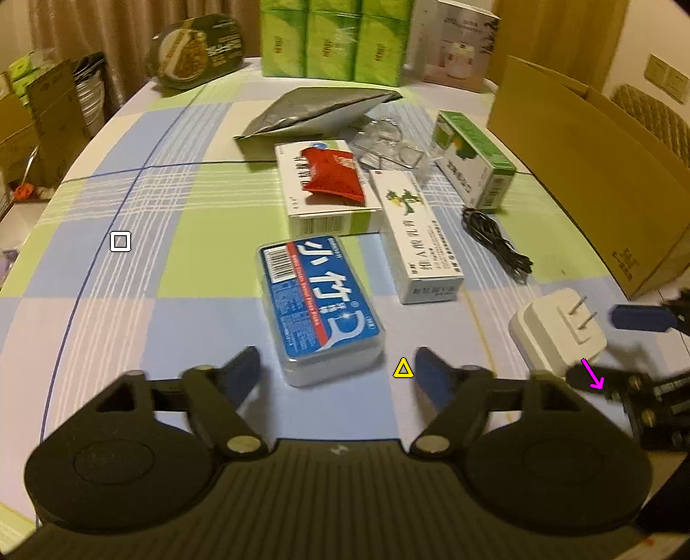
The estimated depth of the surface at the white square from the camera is 226 millimetres.
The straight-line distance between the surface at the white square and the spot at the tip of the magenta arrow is 351 millimetres.
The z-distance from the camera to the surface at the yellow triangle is 182 millimetres.
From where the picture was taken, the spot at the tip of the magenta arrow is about 123 millimetres away.
